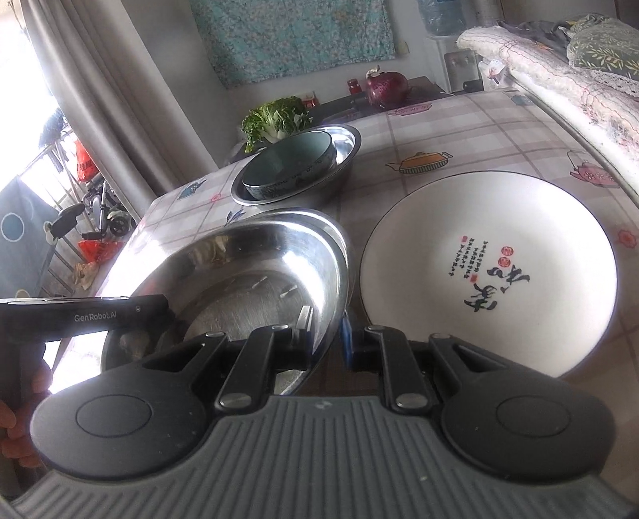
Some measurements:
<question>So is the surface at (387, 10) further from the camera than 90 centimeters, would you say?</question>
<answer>Yes</answer>
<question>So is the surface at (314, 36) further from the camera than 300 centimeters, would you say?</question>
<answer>No</answer>
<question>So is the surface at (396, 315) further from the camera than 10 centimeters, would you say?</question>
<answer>Yes</answer>
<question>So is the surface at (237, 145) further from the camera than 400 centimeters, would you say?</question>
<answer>No</answer>
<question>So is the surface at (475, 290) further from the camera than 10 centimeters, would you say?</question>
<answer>Yes</answer>
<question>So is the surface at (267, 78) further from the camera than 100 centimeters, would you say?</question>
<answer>Yes</answer>
